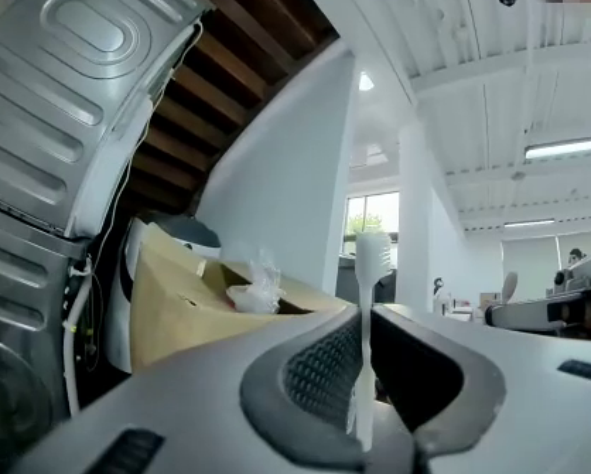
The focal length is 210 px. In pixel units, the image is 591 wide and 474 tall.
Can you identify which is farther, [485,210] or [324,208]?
[485,210]

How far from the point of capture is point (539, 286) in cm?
304.9

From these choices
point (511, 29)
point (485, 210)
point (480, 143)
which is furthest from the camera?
point (485, 210)

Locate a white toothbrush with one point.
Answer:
(366, 313)

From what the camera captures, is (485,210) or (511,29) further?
(485,210)

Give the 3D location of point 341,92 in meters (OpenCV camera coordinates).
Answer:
(0.247, -0.902, 1.136)

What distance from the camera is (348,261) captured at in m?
1.170

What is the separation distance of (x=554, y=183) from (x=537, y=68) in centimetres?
291.6

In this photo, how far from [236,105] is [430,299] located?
210.7cm

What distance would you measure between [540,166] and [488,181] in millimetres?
832

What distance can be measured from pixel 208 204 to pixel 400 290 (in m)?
1.861

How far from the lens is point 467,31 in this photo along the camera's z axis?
0.773 metres

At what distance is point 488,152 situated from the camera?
1.902 meters

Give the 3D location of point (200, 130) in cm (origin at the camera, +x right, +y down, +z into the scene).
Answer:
(-81.3, -81.9, 162.4)

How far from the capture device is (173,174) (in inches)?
75.96

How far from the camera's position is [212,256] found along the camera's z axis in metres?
1.330

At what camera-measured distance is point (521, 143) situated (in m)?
1.330

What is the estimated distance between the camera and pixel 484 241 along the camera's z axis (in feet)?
14.010
